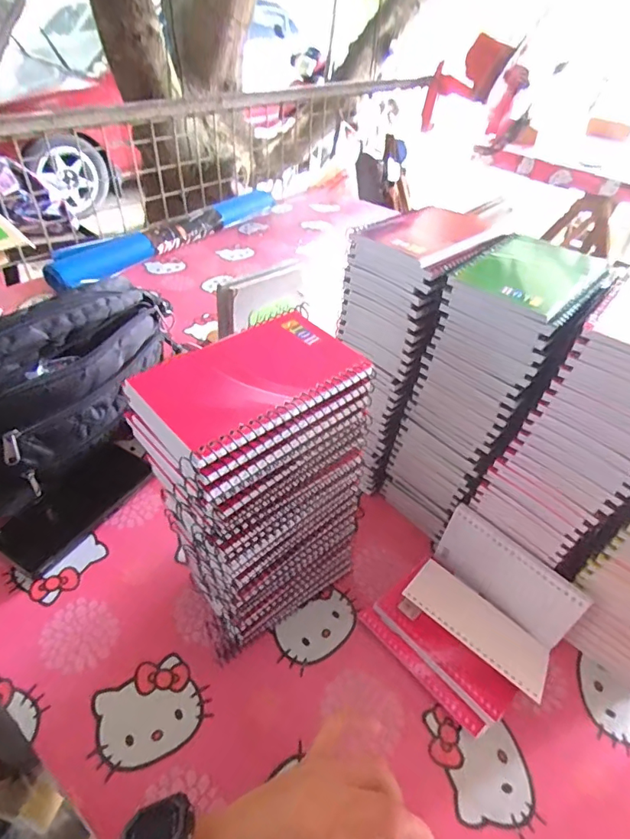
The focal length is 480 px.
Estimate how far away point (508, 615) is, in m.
0.399
